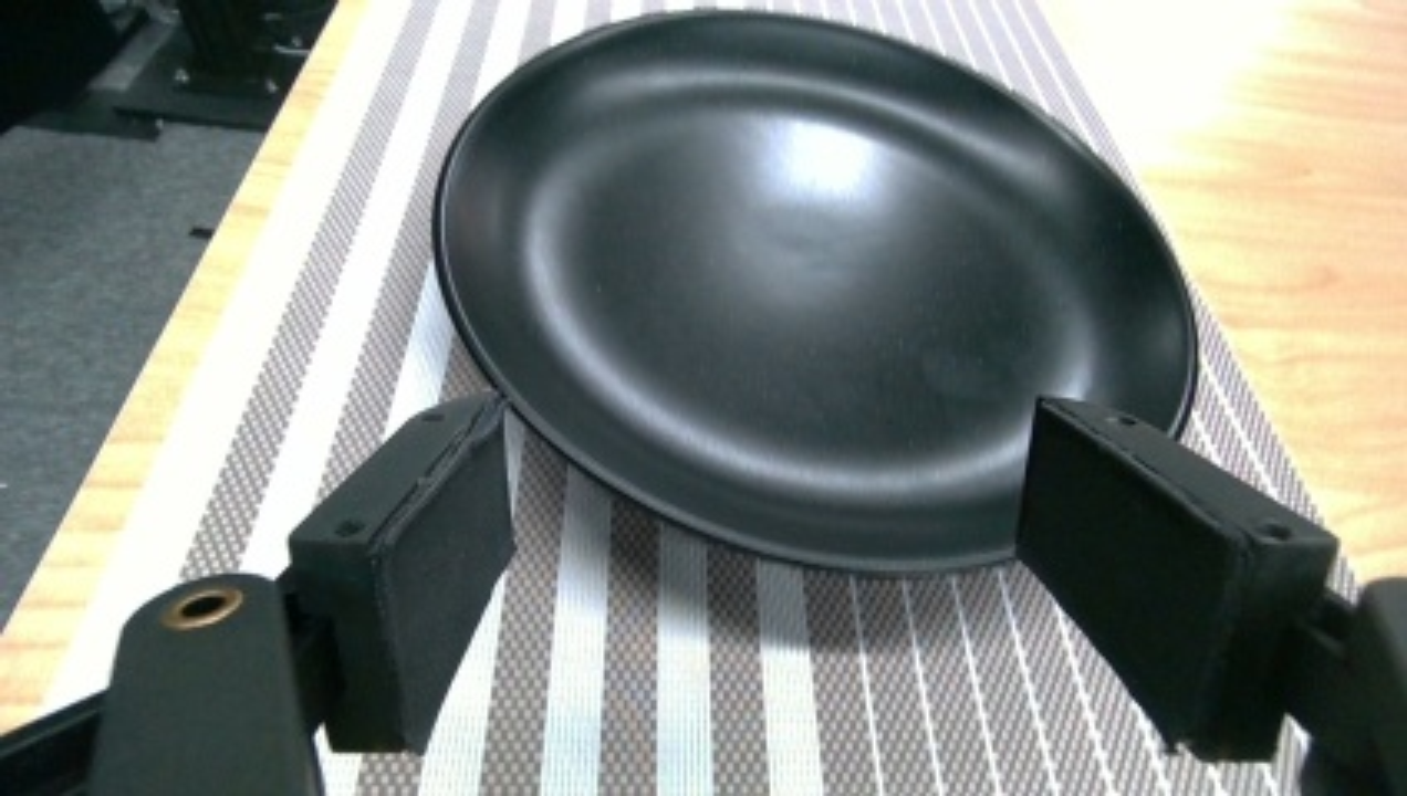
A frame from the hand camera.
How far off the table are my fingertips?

2.5 inches

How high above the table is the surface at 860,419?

0.0 inches

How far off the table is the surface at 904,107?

0.6 inches

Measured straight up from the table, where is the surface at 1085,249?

0.6 inches

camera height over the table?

6.3 inches

